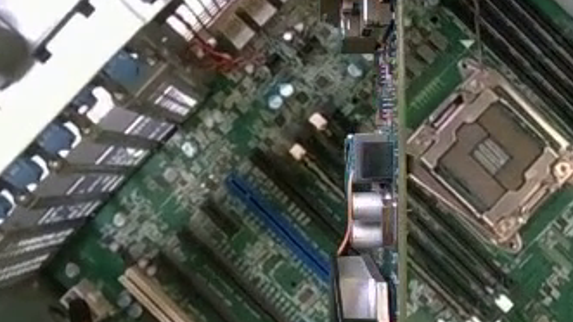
1. I'm curious how wide the CPU socket is. Roughly is fine.
~0.08 m
2. distance from camera to the CPU socket? Roughly is fine.
~0.40 m
3. Find the distance between the motherboard and the camera. Roughly is fine.
~0.40 m
